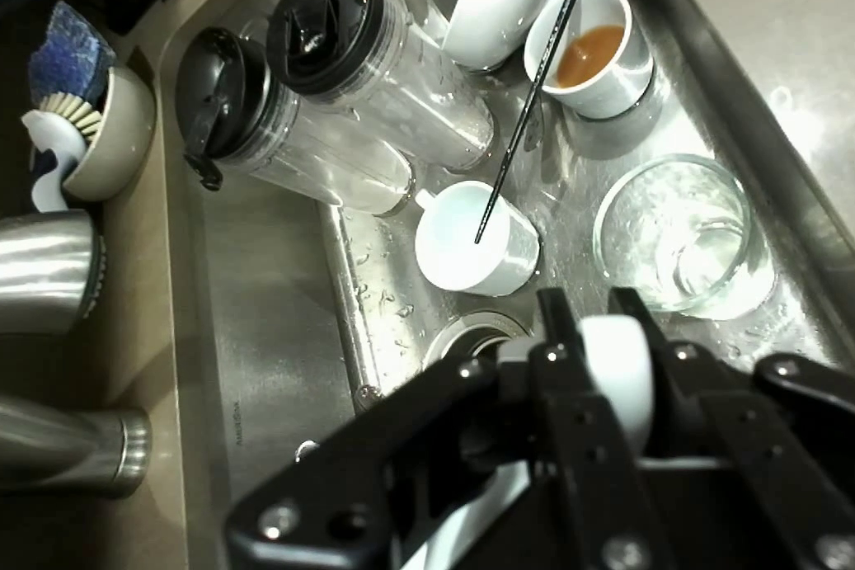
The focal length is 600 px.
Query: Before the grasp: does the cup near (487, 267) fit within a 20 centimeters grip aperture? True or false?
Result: True.
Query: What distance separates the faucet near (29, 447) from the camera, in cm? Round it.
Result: Roughly 35 centimeters.
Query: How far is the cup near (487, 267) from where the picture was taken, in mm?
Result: The camera is 458 millimeters from the cup near (487, 267).
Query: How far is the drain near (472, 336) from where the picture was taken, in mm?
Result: About 519 millimeters.
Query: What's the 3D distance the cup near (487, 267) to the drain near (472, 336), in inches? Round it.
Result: 3 inches or so.
